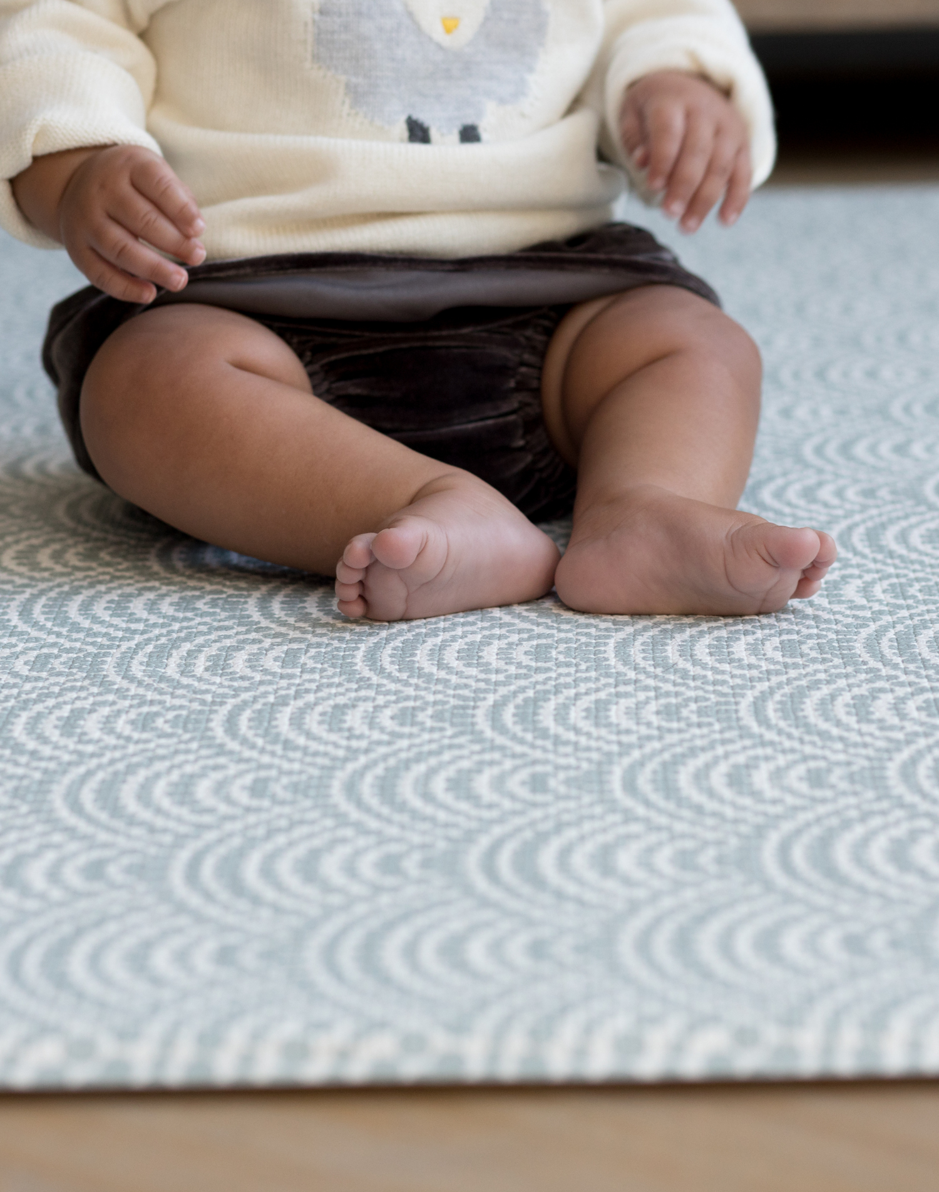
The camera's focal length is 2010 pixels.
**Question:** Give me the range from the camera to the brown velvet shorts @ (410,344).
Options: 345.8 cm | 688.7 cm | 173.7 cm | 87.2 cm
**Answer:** 87.2 cm

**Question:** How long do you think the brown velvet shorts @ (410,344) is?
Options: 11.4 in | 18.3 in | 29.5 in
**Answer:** 11.4 in

